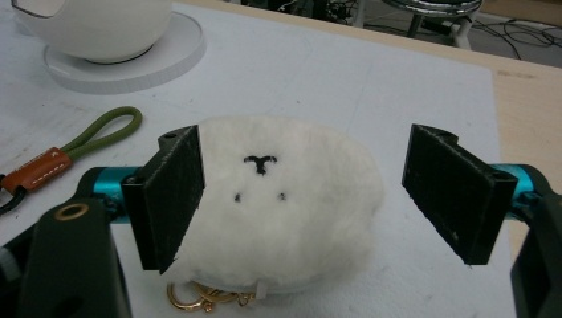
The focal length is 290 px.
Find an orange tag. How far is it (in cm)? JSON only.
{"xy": [49, 163], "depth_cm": 20.4}
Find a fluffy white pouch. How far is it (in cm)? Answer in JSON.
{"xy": [277, 233], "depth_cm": 16.8}
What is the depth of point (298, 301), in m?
0.16
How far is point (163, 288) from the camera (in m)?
0.16
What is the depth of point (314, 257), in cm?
16.2
